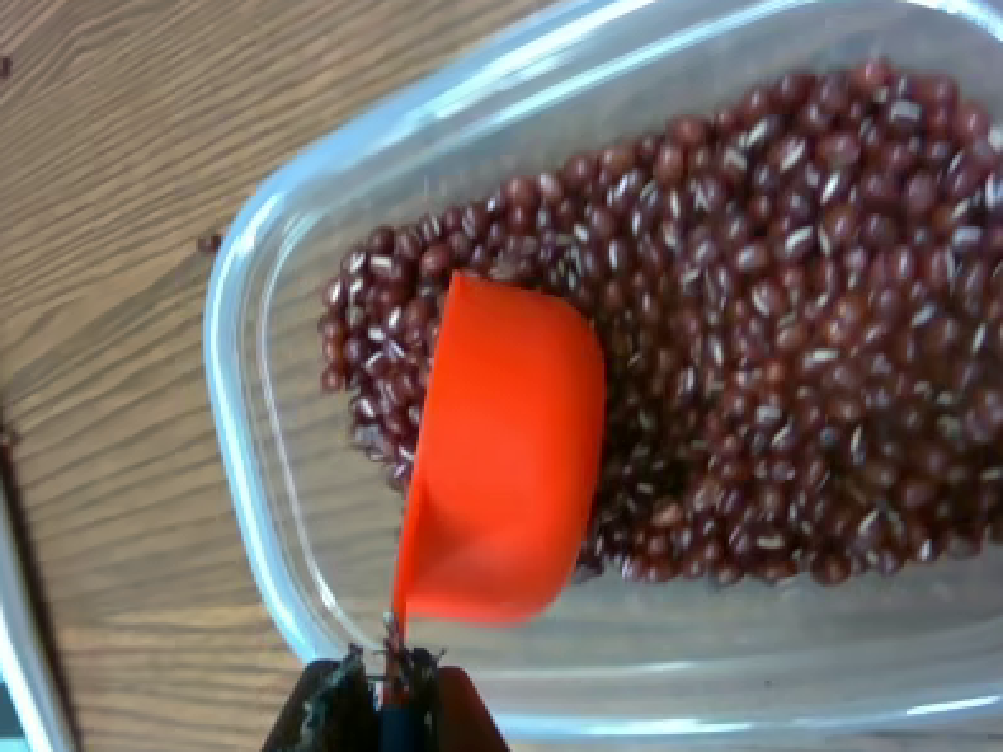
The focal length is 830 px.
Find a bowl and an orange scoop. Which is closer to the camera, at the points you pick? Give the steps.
Bowl: pixel (945, 641), depth ≈ 17.5 cm
Orange scoop: pixel (506, 463), depth ≈ 12.9 cm
Depths: 12.9 < 17.5
Closer to the camera: orange scoop
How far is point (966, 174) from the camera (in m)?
0.133
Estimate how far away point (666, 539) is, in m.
0.171
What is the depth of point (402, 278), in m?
0.185
